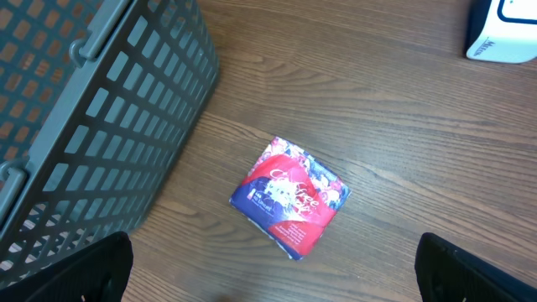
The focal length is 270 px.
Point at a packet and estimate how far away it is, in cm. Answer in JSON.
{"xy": [292, 195], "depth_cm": 36.9}
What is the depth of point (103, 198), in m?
0.306
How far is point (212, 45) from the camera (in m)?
0.395
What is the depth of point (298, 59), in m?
0.463
